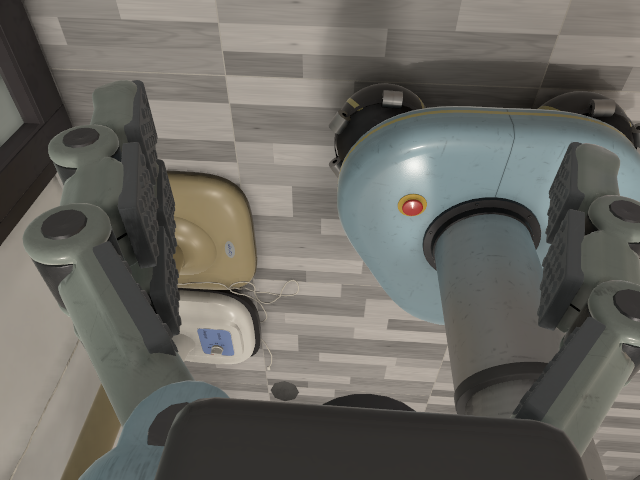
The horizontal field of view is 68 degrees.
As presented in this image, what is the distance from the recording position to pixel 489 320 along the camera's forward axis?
2.055 ft

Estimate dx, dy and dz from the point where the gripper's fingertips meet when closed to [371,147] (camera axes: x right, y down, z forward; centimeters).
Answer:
(6.9, -11.8, 59.0)

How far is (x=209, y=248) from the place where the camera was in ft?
3.87

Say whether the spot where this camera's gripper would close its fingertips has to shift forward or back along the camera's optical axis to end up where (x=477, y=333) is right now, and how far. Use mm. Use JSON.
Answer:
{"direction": "forward", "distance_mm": 482}

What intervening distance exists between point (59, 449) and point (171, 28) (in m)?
0.93

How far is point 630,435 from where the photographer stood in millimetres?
1854

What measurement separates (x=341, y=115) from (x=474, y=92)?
288 millimetres

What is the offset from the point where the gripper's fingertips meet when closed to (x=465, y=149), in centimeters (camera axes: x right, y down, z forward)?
(20.5, -10.9, 56.0)

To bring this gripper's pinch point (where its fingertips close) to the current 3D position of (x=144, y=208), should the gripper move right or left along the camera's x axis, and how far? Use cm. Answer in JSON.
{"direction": "left", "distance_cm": 4.7}

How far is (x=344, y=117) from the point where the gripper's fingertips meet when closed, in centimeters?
69.4

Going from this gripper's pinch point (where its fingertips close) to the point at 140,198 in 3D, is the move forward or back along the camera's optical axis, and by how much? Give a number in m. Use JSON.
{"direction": "back", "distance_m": 0.045}

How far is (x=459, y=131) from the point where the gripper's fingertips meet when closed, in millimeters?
599

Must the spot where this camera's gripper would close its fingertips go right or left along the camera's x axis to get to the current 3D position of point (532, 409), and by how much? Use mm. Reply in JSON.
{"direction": "right", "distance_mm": 24}

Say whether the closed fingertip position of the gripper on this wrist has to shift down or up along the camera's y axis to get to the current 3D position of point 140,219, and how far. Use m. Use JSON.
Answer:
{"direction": "down", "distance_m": 0.021}

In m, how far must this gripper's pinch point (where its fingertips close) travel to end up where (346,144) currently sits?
0.71

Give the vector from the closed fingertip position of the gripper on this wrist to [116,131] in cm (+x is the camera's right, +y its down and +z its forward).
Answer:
(-5.9, -0.1, -3.0)

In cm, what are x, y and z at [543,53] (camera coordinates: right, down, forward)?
(40.1, -33.5, 85.2)

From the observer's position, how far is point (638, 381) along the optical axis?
1582 mm

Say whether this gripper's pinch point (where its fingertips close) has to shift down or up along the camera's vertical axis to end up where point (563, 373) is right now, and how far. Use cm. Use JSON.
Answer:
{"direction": "down", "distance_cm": 4.8}

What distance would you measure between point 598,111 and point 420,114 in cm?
29.9
